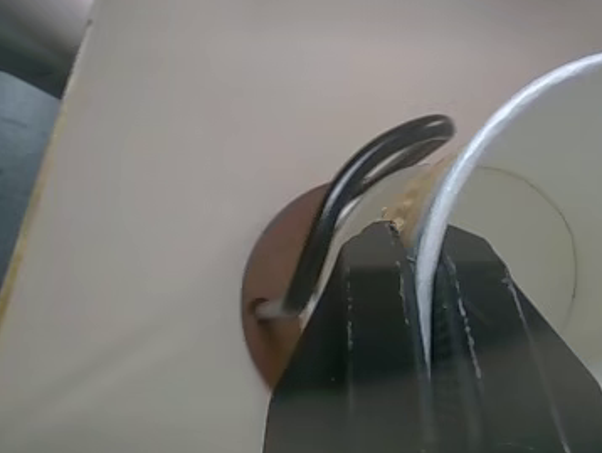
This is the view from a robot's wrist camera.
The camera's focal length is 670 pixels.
The camera is separated from the point at x=426, y=229 by 0.076 m.
The camera's distance to the point at x=7, y=450 comes out to 0.253 m.
The direct distance between the point at x=7, y=450 and the point at x=515, y=320 works out to 0.237 m.
In the depth comparison of the point at x=0, y=330 and the point at x=406, y=317, the closer one is the point at x=406, y=317.
The point at x=285, y=411 appears at a camera distance of 0.064 m.
